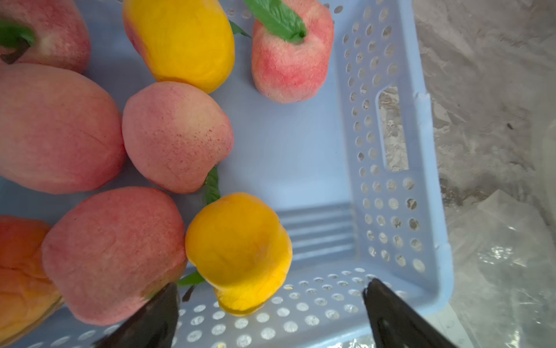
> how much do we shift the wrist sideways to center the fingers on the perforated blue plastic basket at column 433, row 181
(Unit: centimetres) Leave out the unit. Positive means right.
11.6
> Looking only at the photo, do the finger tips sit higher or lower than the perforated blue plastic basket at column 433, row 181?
lower
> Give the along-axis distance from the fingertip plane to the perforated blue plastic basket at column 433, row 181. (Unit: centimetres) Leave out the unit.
6.3
